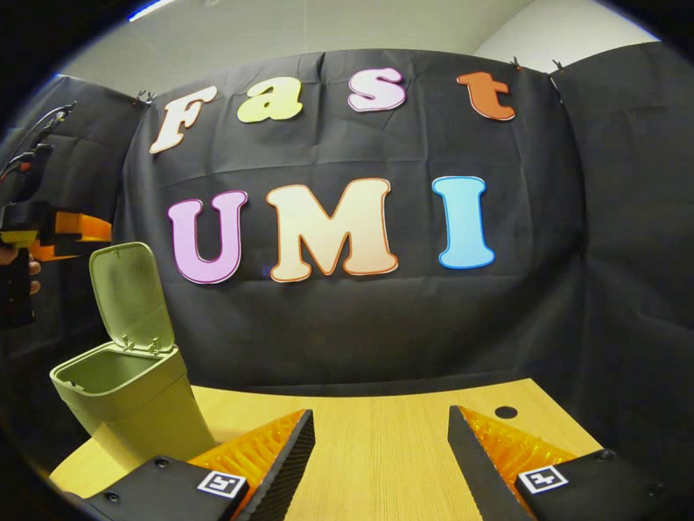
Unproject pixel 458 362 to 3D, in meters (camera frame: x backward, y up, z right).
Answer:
(-0.791, -0.351, 0.344)

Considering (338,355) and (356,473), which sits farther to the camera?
(338,355)

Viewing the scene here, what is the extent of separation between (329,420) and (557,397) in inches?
34.81

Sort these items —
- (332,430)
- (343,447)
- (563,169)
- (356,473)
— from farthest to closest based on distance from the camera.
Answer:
(563,169)
(332,430)
(343,447)
(356,473)

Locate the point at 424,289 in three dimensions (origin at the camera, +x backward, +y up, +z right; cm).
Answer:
(-80.2, -8.9, 22.3)

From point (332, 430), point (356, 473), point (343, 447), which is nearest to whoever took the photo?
point (356, 473)

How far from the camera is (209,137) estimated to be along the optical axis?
0.864m

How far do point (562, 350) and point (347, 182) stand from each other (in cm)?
96.8

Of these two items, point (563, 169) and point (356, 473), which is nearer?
point (356, 473)

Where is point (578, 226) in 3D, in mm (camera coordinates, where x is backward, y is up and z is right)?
(-753, 178, 775)

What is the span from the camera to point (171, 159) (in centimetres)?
87.0

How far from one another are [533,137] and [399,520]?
1229mm

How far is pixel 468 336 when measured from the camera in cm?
79.0

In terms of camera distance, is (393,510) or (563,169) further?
(563,169)

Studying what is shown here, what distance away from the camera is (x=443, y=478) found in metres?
0.349

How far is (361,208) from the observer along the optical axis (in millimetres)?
820

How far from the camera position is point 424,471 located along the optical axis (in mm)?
377

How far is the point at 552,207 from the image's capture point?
2.510 feet

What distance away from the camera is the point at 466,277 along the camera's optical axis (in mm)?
794

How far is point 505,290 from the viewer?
0.784 m

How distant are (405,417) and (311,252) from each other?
0.562 m

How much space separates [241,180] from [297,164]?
189 mm

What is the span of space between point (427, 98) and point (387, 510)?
4.008 ft
